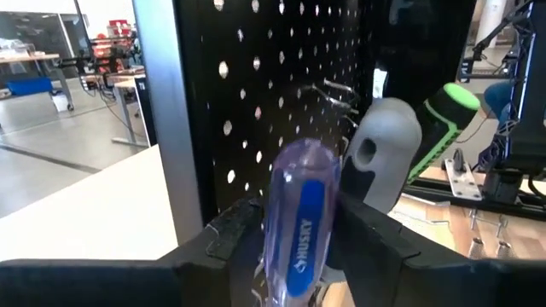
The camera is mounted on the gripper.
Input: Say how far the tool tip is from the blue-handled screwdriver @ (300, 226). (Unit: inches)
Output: 0.5 in
